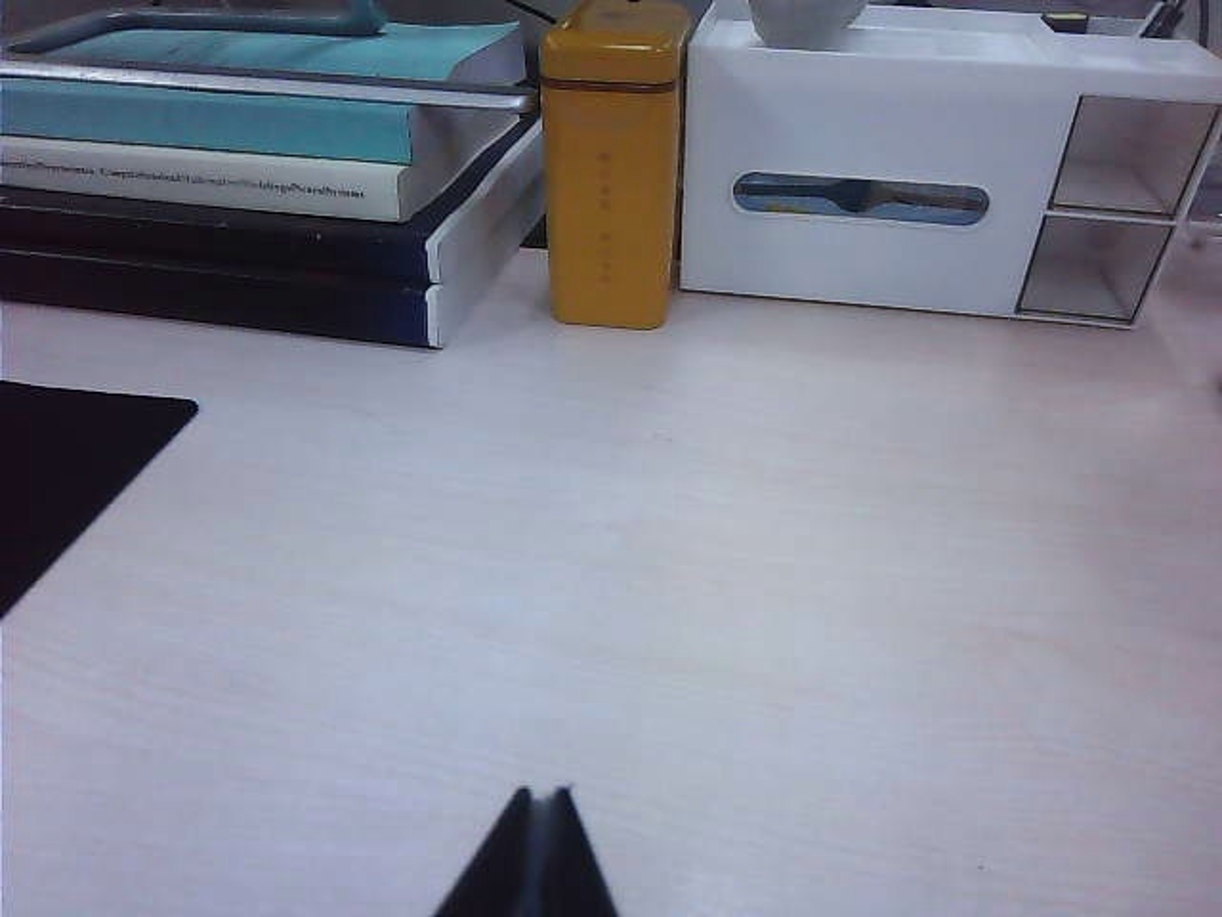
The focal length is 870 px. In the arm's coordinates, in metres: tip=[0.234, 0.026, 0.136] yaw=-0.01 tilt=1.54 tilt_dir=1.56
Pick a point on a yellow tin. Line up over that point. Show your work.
Yellow tin: at (611, 161)
Spot straight below the gripper: below the image
Gap right in the image ≈ -0.001 m
Gap up in the image ≈ 0.340 m
Image right, in the arm's axes = (cos(yaw), sin(yaw)) = (cos(-0.01), sin(-0.01)) = (1.000, -0.010)
Image up, in the arm's axes = (-sin(yaw), cos(yaw)) = (0.010, 1.000)
Move = gap right * image right + gap up * image up = -0.001 * (1.000, -0.010) + 0.340 * (0.010, 1.000) = (0.002, 0.340) m
New position = tip + move = (0.234, 0.026) + (0.002, 0.340) = (0.236, 0.366) m
Length of the move = sqrt(0.002^2 + 0.340^2) = 0.340 m
Lined up before moving (within 0.02 m)? 0.340 >= 0.02, so no
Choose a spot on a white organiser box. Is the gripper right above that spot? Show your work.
White organiser box: at (917, 161)
Spot straight below the gripper: below the image
Gap right in the image ≈ 0.141 m
Gap up in the image ≈ 0.358 m
Image right, in the arm's axes = (cos(yaw), sin(yaw)) = (cos(-0.01), sin(-0.01)) = (1.000, -0.010)
Image up, in the arm's axes = (-sin(yaw), cos(yaw)) = (0.010, 1.000)
Move = gap right * image right + gap up * image up = 0.141 * (1.000, -0.010) + 0.358 * (0.010, 1.000) = (0.145, 0.357) m
New position = tip + move = (0.234, 0.026) + (0.145, 0.357) = (0.379, 0.383) m
Length of the move = sqrt(0.145^2 + 0.357^2) = 0.385 m
Lined up (within 0.02 m)? 0.385 >= 0.02, so no
